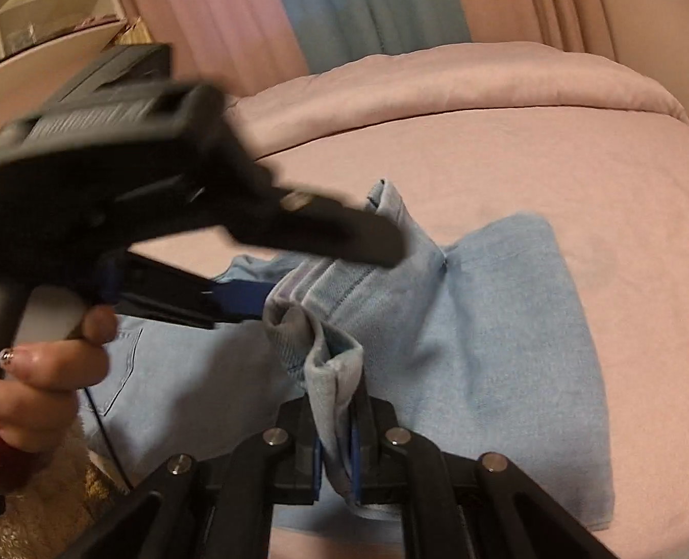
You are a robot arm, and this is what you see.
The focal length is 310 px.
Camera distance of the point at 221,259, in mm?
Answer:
349 mm
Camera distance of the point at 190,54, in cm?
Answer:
117.2 cm
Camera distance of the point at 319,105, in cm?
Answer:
60.5 cm
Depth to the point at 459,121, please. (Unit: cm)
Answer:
47.9 cm
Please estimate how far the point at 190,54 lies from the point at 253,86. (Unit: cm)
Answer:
43.4 cm
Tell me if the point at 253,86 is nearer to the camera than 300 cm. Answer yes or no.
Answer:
yes
